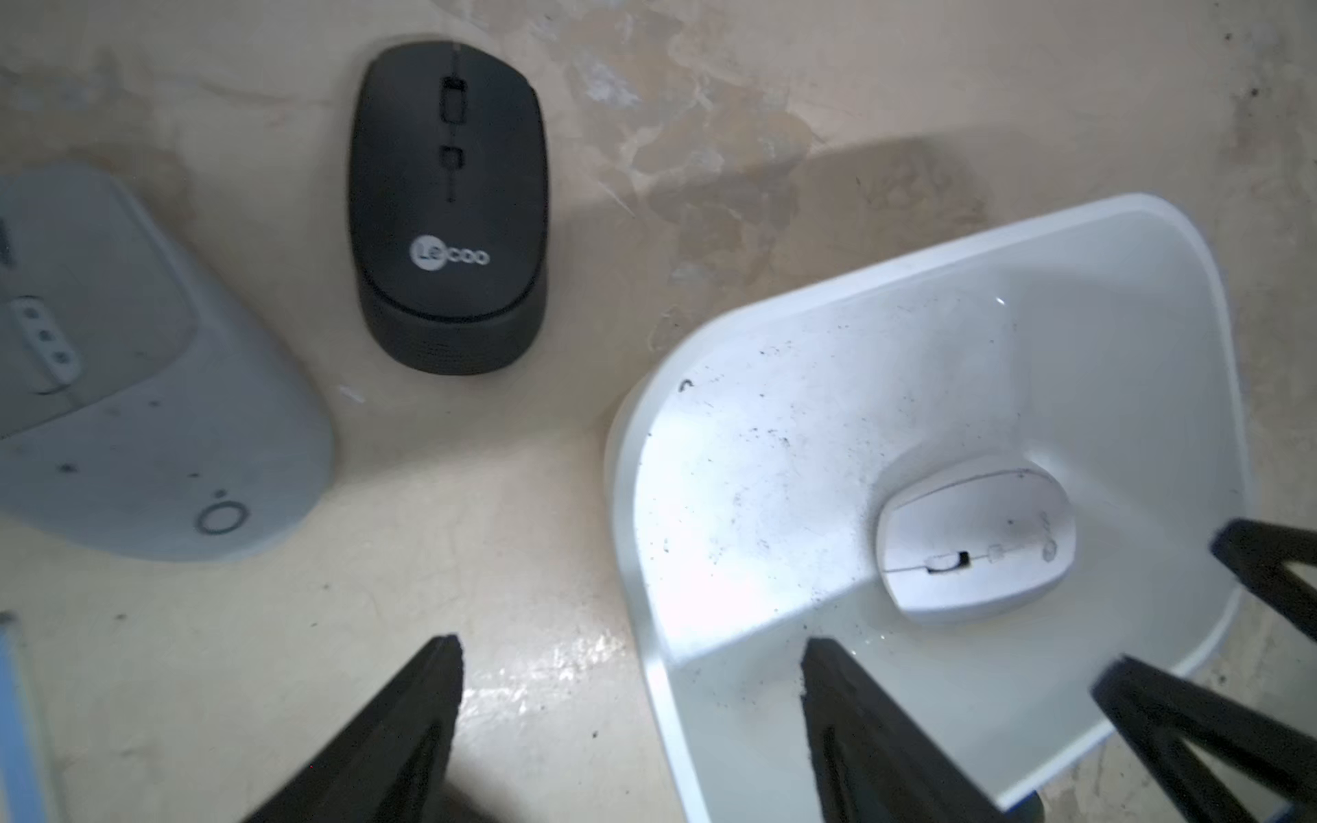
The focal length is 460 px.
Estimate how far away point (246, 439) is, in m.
0.118
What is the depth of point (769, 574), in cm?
19.0
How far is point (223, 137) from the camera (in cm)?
13.8
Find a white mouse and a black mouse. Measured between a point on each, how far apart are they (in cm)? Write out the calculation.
White mouse: at (976, 533), depth ≈ 19.2 cm
Black mouse: at (450, 156), depth ≈ 13.5 cm
Offset across the image ≈ 23.0 cm
Depth offset = 19.2 − 13.5 = 5.7 cm
Straight-line distance = √(offset across the image² + depth offset²) = √(23.0² + 5.7²) = 23.7 cm
